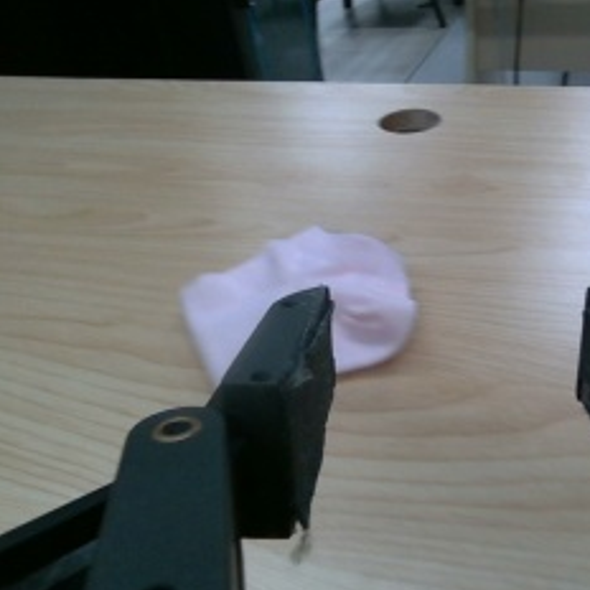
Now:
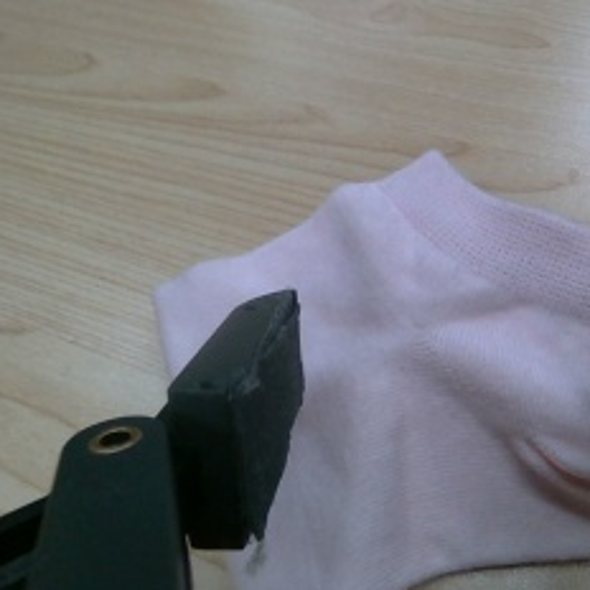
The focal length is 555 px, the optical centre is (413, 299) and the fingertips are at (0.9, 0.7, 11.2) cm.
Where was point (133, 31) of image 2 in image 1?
[165, 200]
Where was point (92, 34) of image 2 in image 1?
[143, 204]
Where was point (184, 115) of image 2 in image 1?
[193, 233]
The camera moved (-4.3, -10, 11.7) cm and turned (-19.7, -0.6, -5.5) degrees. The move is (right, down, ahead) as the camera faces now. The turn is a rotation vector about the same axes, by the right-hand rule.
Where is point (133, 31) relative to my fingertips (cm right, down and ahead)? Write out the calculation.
In image 1: (165, 200)
Lens distortion: small
Corrected for the turn = (165, 200) rotated by (19.7, 0.6, 5.5) degrees = (159, -46)
Disparity in y = -46 − 31 = -77 px
Pixels from centre = -46 − 299 = -345 px
Depth = (focal length × move down − pixels from centre × move ahead) ÷ disparity = (555 × (-10) − (-345) × 11.7) ÷ (-77) = (-5550 − (-4036.5)) ÷ (-77) = -1513.5 ÷ (-77) = 19.7 cm
Right of the camera ≈ -10.1 cm
Down from the camera ≈ -9.6 cm
Offset = (right, down, depth) − fingertips = (-10.1, -9.6, 19.7) − (0.9, 0.7, 11.2) = (-11.0, -10.3, 8.5) cm
Would the fingertips close on that exact spot? no
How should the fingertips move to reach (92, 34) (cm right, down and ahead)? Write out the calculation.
In image 1: (143, 204)
Lens distortion: small
Corrected for the turn = (143, 204) rotated by (19.7, 0.6, 5.5) degrees = (135, -43)
Disparity in y = -43 − 34 = -77 px
Pixels from centre = -43 − 299 = -342 px
Depth = (focal length × move down − pixels from centre × move ahead) ÷ disparity = (555 × (-10) − (-342) × 11.7) ÷ (-77) = (-5550 − (-4001.4)) ÷ (-77) = -1548.6 ÷ (-77) = 20.1 cm
Right of the camera = (x − centre x) × depth ÷ focal length = (92 − 413) × 20.1 ÷ 555 = -11.6 cm
Down from the camera = (y − centre y) × depth ÷ focal length = (34 − 299) × 20.1 ÷ 555 = -9.6 cm
Offset = (right, down, depth) − fingertips = (-11.6, -9.6, 20.1) − (0.9, 0.7, 11.2) = (-12.5, -10.3, 8.9) cm
Would the fingertips close on that exact spot? no
